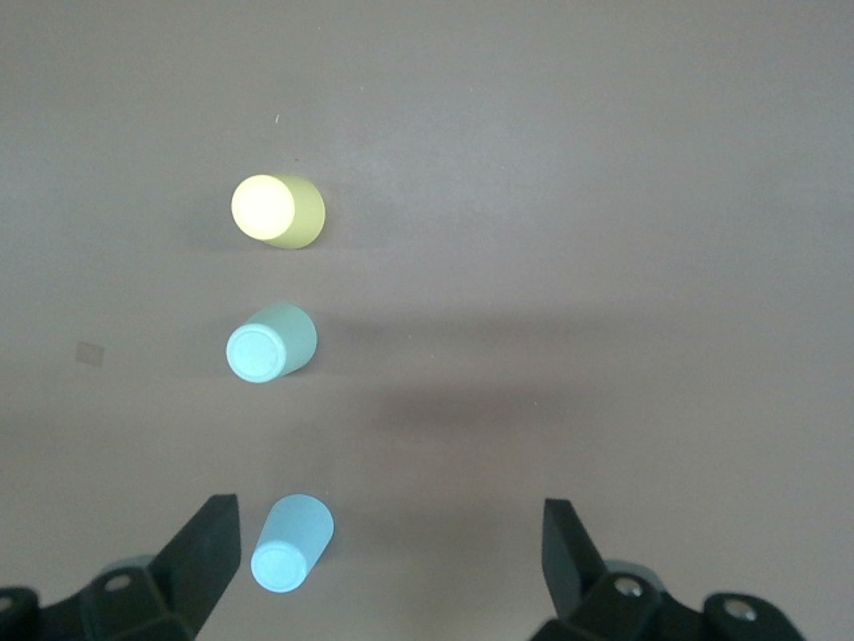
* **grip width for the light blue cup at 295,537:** 6.2 centimetres
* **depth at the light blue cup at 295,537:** 52.7 centimetres
